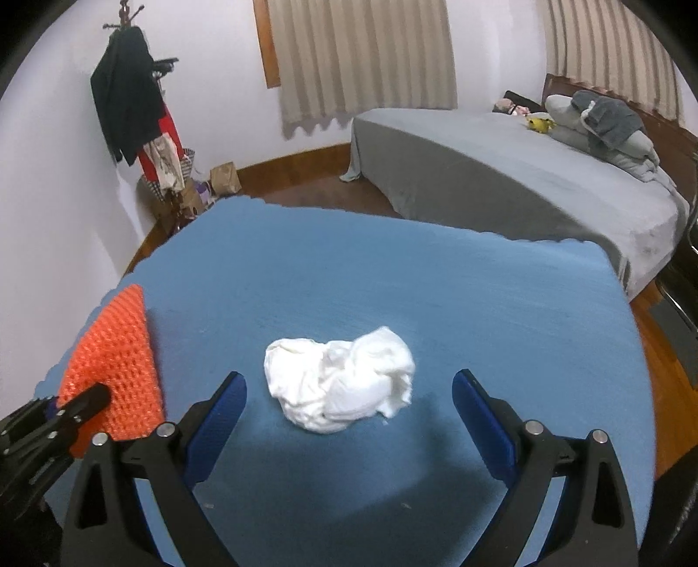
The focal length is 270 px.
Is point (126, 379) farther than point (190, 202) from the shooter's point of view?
No

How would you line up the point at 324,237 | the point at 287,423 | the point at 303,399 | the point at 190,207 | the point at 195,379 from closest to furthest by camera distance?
the point at 303,399
the point at 287,423
the point at 195,379
the point at 324,237
the point at 190,207

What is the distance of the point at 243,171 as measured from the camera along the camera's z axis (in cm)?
192.7

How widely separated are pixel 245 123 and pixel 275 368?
88.79 inches

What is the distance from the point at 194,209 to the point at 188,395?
182.1 centimetres

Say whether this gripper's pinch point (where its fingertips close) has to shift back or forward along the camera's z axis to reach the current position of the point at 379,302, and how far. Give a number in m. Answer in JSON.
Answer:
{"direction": "forward", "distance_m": 0.063}

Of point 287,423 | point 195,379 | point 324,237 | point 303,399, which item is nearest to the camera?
point 303,399

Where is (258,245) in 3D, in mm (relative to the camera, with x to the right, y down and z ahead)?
(-98, -55, 273)

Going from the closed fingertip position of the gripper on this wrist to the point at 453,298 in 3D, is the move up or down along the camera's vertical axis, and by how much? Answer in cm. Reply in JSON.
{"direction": "up", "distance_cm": 3.5}

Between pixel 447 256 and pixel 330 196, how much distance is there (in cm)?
152.0

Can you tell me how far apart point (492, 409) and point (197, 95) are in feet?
7.851

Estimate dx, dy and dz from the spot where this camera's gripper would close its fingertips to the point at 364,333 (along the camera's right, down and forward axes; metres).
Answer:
(0.008, -0.013, 0.045)

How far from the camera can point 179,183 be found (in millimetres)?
1197

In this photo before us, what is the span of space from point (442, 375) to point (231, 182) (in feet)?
7.201

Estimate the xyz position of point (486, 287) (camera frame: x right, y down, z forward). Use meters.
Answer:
(0.106, -0.007, 0.189)

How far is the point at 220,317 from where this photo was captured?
0.202 m

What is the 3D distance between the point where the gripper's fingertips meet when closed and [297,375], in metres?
0.028

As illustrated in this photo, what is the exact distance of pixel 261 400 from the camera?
0.147 meters

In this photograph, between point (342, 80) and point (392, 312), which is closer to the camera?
point (392, 312)

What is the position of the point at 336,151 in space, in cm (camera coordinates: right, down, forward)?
(-11.6, -122.2, 202.2)

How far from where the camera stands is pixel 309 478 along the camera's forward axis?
112mm

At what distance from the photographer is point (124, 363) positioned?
0.441 ft

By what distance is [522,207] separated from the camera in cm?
53.9

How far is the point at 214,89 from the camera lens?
54.82 inches

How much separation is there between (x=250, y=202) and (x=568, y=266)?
0.426 meters

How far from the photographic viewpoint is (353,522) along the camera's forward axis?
0.093m
